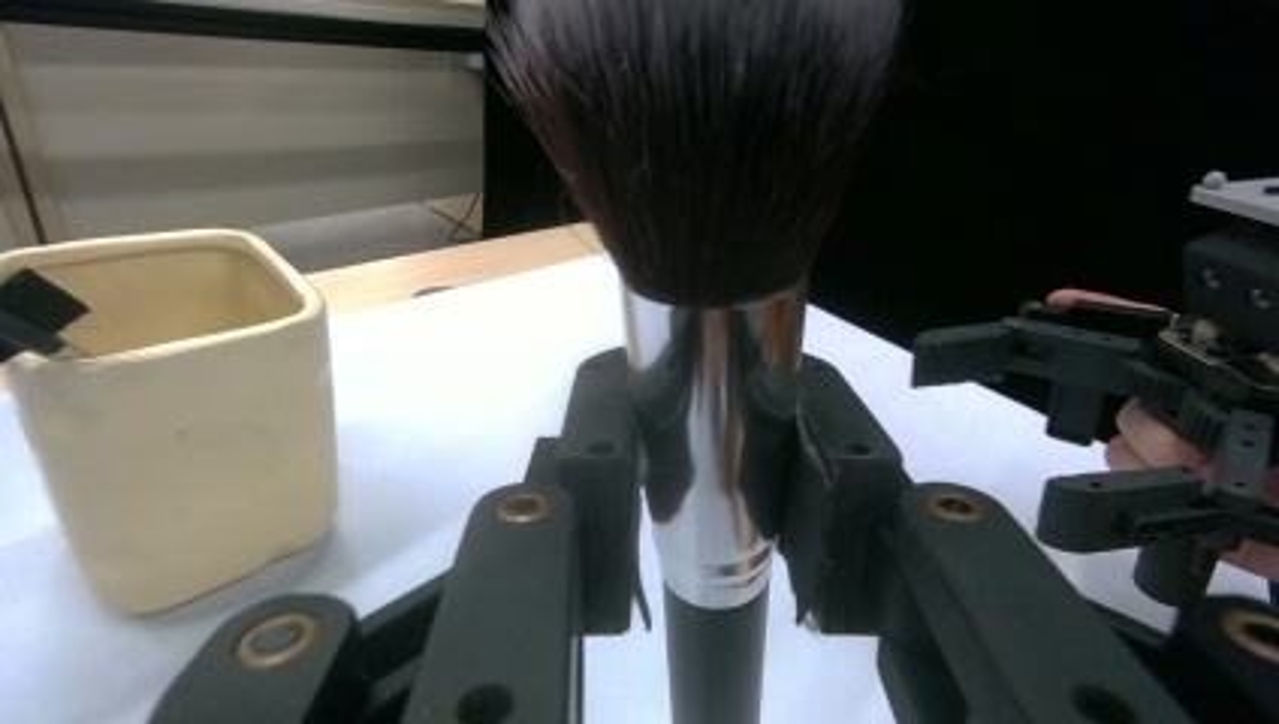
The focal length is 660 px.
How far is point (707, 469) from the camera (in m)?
0.085
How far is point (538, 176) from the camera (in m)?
1.425
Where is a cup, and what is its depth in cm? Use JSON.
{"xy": [167, 405], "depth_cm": 18.8}
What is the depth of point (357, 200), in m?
1.578
